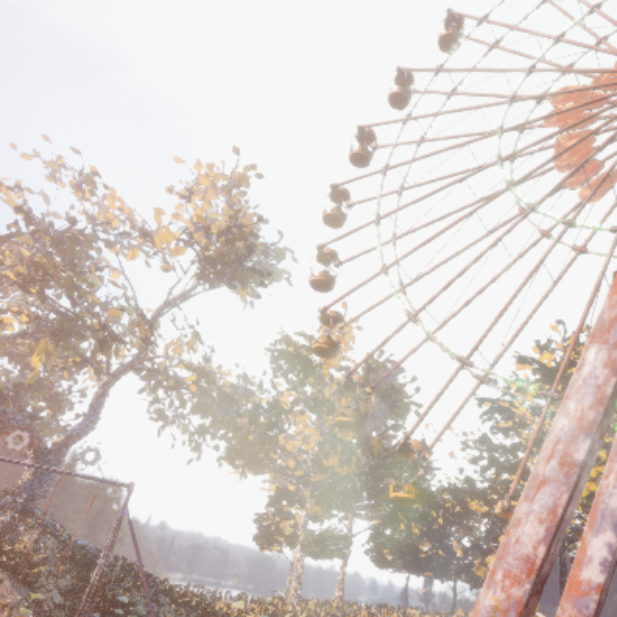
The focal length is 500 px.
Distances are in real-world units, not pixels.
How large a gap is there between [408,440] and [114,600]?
58.5 feet

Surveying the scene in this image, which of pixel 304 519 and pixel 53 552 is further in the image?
pixel 304 519

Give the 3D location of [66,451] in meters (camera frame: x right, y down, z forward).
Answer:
(-15.63, 9.61, 33.66)

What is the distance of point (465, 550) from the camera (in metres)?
34.9

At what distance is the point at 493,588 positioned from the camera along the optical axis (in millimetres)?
12847

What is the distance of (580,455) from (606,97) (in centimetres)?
1945

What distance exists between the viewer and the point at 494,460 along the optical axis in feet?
82.7

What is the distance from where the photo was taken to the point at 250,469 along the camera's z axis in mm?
50529

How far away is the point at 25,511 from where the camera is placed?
29843 mm

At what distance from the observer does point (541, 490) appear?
1359cm

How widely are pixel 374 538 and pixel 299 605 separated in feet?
31.7

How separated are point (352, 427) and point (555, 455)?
42.2ft

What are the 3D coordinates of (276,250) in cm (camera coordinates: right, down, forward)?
(-248, -470, 4473)

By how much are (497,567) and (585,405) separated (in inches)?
220

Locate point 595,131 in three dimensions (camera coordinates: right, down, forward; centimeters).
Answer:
(1399, -839, 2384)

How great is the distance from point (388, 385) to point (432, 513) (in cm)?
1831

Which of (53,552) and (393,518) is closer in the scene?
(53,552)

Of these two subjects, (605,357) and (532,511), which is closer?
(532,511)

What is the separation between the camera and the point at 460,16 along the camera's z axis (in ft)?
129

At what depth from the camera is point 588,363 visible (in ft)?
49.7

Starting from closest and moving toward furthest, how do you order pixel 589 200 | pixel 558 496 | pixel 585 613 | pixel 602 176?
pixel 558 496, pixel 585 613, pixel 589 200, pixel 602 176

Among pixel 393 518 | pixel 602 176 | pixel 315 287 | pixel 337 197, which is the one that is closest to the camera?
pixel 602 176

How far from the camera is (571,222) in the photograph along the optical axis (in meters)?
21.8
